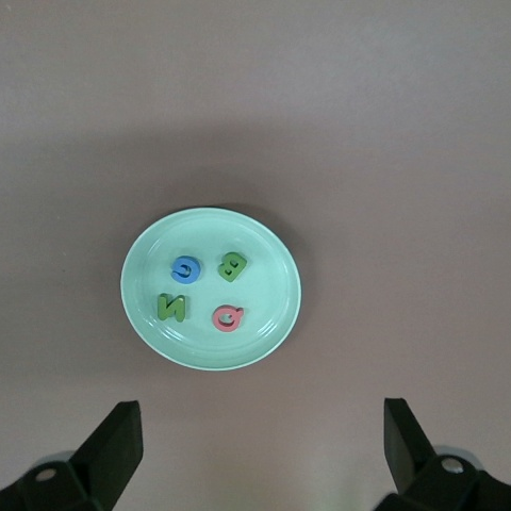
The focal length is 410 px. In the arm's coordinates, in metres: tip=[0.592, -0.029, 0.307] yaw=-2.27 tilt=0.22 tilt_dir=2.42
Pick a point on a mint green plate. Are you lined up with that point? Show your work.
Mint green plate: at (203, 233)
Where the gripper would land: (278, 219)
Offset right in the image ≈ -0.081 m
Offset up in the image ≈ -0.014 m
Image right, in the arm's axes = (cos(yaw), sin(yaw)) = (cos(-2.27), sin(-2.27)) = (-0.644, -0.765)
Image up, in the arm's axes = (-sin(yaw), cos(yaw)) = (0.765, -0.644)
Move = offset right × image right + offset up × image up = -0.081 × (-0.644, -0.765) + (-0.014) × (0.765, -0.644) = (0.041, 0.071) m
Goal = tip + move = (0.592, -0.029) + (0.041, 0.071) = (0.633, 0.042) m
Length of the move = √(0.041² + 0.071²) = 0.082 m
Lined up (within 0.02 m)? 0.082 ≥ 0.02, so no
